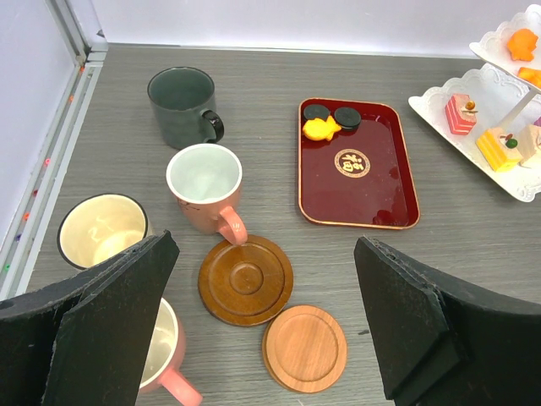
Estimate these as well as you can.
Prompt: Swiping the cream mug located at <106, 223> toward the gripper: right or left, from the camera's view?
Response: right

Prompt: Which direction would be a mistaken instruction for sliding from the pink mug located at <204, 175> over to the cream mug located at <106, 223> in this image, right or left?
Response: right

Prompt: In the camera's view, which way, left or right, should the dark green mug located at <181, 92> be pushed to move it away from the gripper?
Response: left

